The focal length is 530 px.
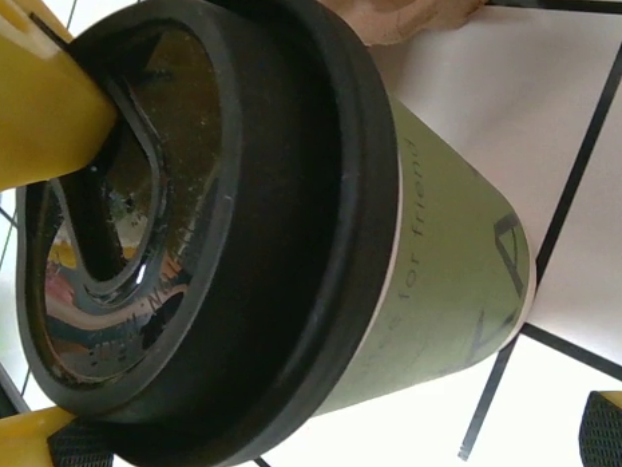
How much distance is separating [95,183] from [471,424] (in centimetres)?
13.3

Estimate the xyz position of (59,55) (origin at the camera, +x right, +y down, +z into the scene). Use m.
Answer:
(-0.043, -0.030, 0.091)

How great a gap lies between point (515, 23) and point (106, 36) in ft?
0.448

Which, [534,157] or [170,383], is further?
[534,157]

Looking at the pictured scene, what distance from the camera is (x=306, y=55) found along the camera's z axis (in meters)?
0.084

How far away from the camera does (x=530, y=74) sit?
16.8cm

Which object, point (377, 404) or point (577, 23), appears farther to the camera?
point (377, 404)

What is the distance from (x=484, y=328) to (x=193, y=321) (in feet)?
0.286

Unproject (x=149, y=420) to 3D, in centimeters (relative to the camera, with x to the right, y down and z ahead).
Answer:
(-2.4, 2.8, 8.0)

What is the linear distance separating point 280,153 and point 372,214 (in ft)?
0.050

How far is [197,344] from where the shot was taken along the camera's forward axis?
6.9 centimetres

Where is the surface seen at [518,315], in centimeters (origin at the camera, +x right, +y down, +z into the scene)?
(5.9, 2.3, 14.8)

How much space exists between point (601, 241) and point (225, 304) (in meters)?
0.124

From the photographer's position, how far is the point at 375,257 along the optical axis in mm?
73

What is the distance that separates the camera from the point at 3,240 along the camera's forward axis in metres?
0.442

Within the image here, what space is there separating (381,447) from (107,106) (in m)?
0.147

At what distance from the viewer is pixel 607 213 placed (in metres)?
0.148

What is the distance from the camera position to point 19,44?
76 millimetres

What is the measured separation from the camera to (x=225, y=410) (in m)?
0.077

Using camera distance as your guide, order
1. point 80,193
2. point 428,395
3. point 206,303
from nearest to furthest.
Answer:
1. point 206,303
2. point 80,193
3. point 428,395

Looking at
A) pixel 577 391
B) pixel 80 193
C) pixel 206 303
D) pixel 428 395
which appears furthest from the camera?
pixel 428 395

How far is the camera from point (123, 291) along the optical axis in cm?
8.9
